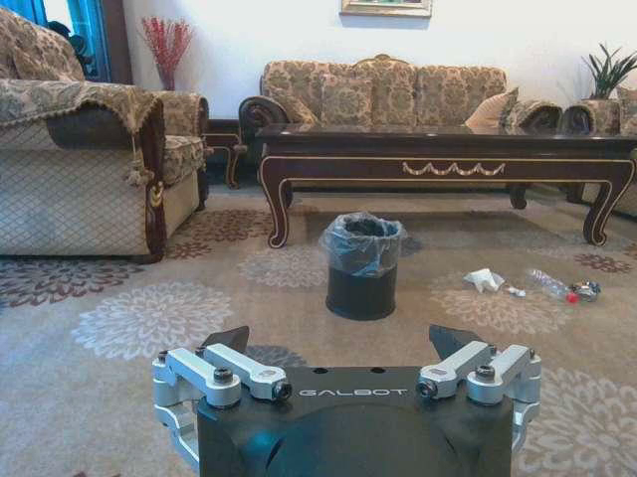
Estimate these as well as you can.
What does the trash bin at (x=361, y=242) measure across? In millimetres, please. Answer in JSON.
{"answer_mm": 206}
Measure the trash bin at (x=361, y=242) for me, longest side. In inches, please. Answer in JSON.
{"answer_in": 13.4}
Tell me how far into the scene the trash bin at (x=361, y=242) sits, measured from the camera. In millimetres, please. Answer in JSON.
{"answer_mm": 1102}
